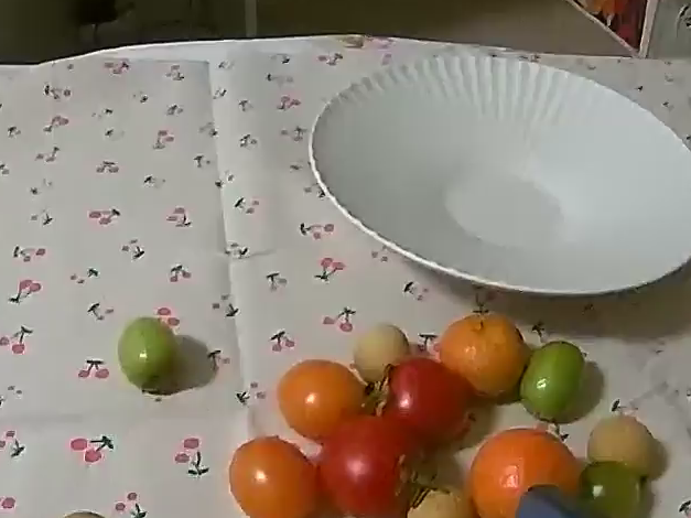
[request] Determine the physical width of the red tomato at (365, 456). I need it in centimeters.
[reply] roughly 3.3cm
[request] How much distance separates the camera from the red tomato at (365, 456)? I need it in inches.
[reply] roughly 11.2in
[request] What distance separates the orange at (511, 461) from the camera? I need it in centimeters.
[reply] roughly 27.5cm
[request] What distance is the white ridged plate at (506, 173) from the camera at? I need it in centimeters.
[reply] roughly 44.7cm
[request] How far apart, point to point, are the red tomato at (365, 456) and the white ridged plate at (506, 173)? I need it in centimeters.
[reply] roughly 23.0cm
